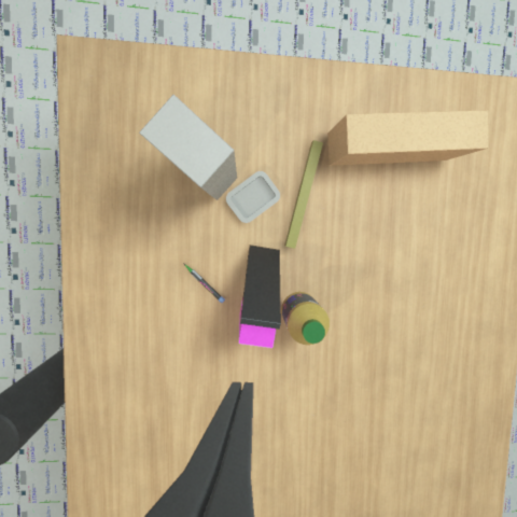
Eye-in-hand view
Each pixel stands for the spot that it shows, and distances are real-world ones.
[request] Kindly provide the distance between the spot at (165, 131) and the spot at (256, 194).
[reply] 251 mm
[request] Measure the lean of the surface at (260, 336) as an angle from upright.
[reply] 90 degrees
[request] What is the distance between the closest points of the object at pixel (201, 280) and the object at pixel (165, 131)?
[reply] 111 mm
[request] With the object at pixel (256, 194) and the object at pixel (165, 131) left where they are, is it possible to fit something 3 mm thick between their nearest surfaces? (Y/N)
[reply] Y
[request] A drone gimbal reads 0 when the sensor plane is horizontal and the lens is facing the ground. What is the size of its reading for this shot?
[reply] 6 degrees
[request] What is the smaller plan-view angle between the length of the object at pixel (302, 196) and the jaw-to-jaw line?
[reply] 77 degrees
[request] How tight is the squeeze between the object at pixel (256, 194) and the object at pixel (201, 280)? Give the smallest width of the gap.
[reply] 106 mm
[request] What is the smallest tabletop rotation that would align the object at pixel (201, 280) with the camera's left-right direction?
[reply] 45 degrees
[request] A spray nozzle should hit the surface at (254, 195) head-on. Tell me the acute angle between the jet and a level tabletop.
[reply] 90 degrees
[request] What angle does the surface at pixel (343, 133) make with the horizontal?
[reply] 89 degrees
